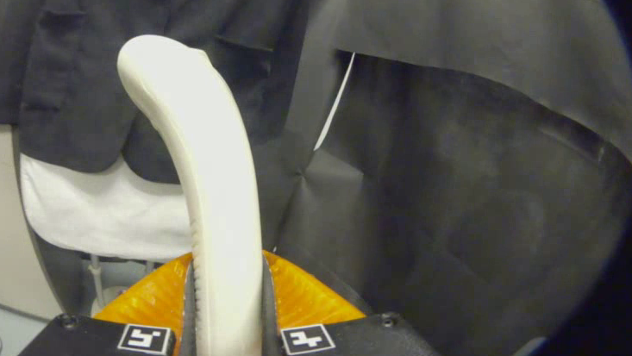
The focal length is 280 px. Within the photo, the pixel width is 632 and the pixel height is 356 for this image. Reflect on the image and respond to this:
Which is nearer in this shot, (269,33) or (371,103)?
(269,33)

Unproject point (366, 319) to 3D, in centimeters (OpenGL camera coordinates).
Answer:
(2.1, -5.3, -8.0)

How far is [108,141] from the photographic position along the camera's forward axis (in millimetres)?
252

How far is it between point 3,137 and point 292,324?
17.51 inches

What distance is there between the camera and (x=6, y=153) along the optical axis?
20.4 cm

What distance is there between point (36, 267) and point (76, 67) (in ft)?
1.667

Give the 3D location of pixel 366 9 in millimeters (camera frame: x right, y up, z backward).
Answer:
(210, 601, -735)

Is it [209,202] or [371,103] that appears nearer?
[209,202]

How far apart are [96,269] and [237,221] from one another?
61.6cm

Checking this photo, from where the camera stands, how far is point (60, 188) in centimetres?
24.5

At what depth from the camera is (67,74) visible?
19.6 cm

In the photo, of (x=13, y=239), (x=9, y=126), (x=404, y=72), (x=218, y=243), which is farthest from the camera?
(x=404, y=72)

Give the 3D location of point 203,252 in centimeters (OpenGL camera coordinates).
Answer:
(-4.4, -3.7, -10.5)

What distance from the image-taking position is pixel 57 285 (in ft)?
1.317

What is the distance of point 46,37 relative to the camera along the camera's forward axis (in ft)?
0.516

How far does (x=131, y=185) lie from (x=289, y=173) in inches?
29.27

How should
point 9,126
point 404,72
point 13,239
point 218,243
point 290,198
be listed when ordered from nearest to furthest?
point 218,243 < point 9,126 < point 13,239 < point 404,72 < point 290,198

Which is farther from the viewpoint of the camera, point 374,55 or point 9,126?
point 374,55

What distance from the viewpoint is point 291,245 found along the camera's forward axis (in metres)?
1.100

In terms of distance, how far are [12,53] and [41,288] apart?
0.610 meters

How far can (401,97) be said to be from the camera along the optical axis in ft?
2.347

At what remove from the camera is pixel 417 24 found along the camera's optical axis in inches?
23.53

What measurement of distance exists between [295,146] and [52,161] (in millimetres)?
803
